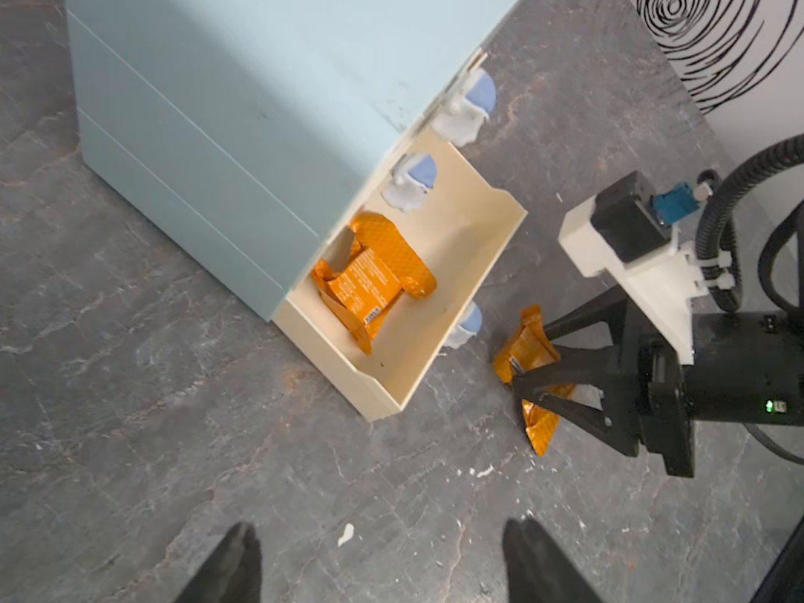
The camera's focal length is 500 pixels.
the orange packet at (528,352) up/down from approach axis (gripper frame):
down: 12.4 cm
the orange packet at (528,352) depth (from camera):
34.9 cm
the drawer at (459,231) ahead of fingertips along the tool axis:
28.5 cm
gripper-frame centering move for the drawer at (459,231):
right: 5.9 cm, then down: 6.6 cm
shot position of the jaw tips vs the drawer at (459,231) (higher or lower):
lower
